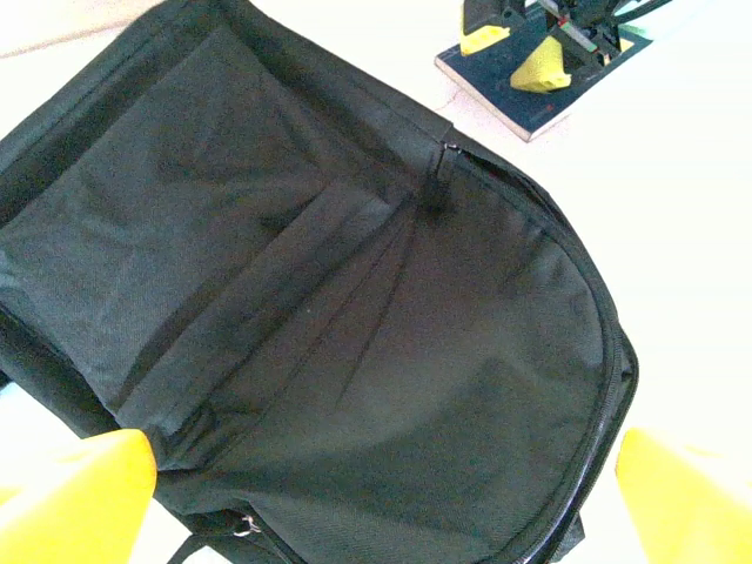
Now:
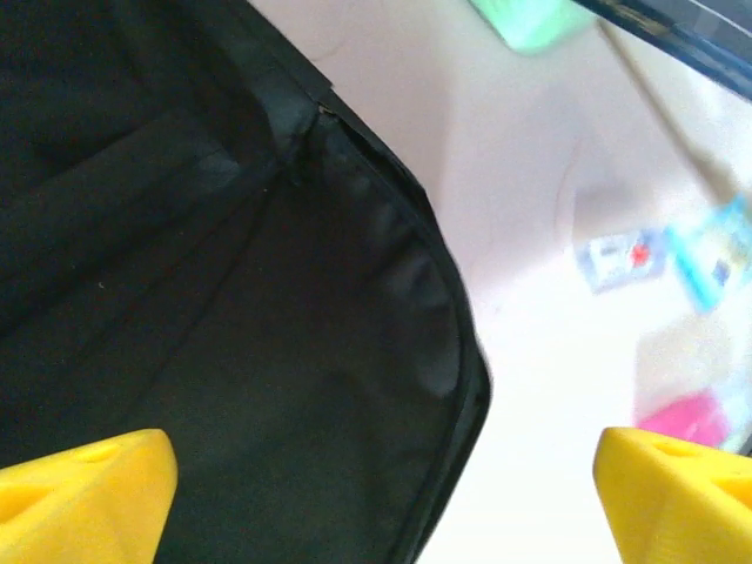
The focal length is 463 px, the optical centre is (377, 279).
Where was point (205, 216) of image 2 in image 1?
[369, 250]
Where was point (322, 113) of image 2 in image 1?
[447, 149]
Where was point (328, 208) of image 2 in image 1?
[464, 225]
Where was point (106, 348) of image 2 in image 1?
[317, 354]
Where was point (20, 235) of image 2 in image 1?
[258, 283]
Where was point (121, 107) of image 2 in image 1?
[303, 184]
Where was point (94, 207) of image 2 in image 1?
[297, 257]
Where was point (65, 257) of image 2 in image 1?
[284, 294]
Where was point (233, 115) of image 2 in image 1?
[378, 169]
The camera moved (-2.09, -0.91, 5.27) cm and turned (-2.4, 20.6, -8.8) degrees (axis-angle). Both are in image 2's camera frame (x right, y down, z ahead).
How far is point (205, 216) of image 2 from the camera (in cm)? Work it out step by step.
In image 1: (369, 250)
Lens distortion: small
Without the rotation = (369, 250) rotated by (2.4, -20.6, 8.8) degrees = (201, 213)
Disparity in x = 201 - 205 = -4 px, too small to triangulate
Estimated depth ≈ 23.5 cm
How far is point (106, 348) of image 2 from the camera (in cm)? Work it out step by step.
In image 1: (317, 354)
Lens distortion: small
Without the rotation = (317, 354) rotated by (2.4, -20.6, 8.8) degrees = (121, 317)
Disparity in y = 317 - 348 = -31 px
Pixels from centre = 317 - 279 = 38 px
Depth = (focal length × move down - pixels from centre × move ahead) / disparity = (463 × (-0.91) - 38 × 5.27) / (-31) = (-421.33 - 200.26) / (-31) = -621.59 / (-31) = 20.1 cm
